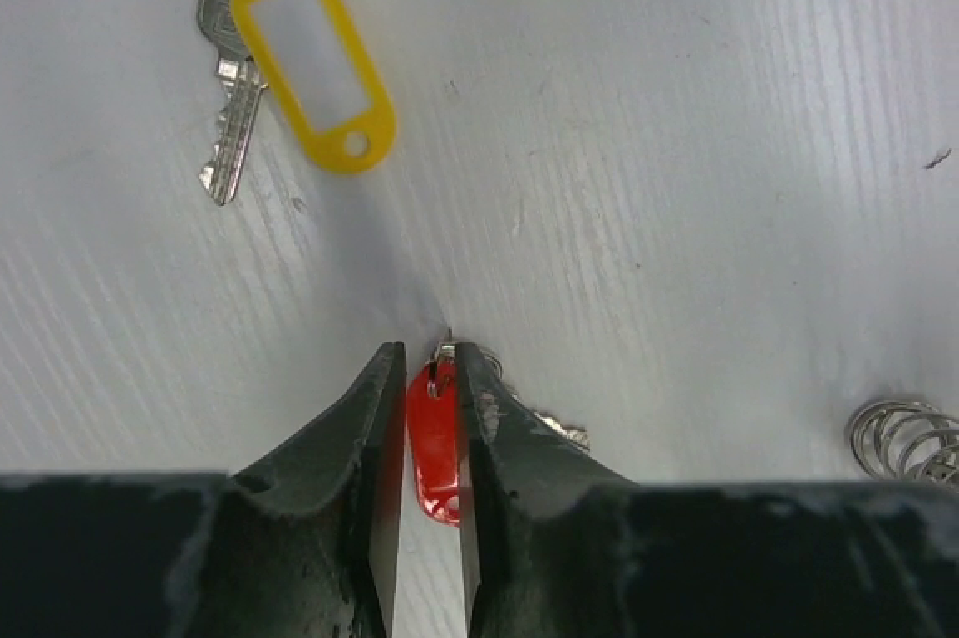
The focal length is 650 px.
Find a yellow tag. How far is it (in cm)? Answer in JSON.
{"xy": [291, 20], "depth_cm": 13.4}
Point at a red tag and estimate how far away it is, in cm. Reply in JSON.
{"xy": [429, 414], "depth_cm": 16.1}
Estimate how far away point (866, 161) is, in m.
0.156
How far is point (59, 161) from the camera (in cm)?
14.2
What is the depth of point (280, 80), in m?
0.138
